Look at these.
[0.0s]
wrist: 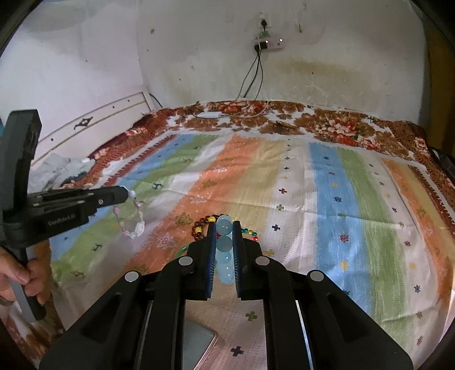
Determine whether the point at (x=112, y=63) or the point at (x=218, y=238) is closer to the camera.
The point at (x=218, y=238) is closest.

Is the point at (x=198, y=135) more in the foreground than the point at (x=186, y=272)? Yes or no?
No.

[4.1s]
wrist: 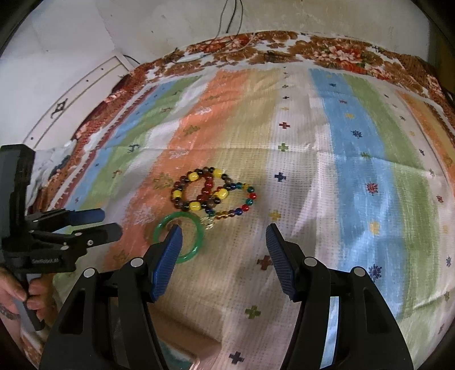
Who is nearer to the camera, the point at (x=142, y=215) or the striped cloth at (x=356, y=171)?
the striped cloth at (x=356, y=171)

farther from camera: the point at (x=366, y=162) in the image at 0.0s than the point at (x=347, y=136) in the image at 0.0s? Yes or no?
No.

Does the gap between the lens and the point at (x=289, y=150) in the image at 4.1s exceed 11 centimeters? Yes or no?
Yes.

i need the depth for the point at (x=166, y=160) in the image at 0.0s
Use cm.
It's roughly 60.6 centimeters from the lens.

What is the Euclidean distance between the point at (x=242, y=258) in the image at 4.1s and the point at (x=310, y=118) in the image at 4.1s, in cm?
About 27.2 centimeters apart.

